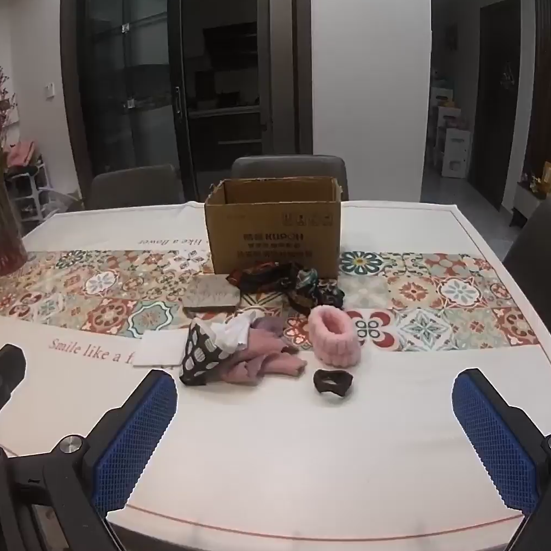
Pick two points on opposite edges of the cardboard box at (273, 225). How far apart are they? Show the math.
True size: about 22.6 cm
Edge pixels: (206, 224), (339, 227)
Apparent size = sqrt((339 - 206)^2 + (227 - 224)^2) = 133 px
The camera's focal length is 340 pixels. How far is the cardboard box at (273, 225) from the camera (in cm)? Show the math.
Distance = focal length * true size / apparent size = 340 * 22.6 / 133 = 57.8 cm
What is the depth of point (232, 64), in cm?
295.3
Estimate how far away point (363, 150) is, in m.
1.64
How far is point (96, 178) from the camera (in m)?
0.99
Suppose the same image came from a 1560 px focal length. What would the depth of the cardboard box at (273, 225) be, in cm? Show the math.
Distance = focal length * true size / apparent size = 1560 * 22.6 / 133 = 265.1 cm
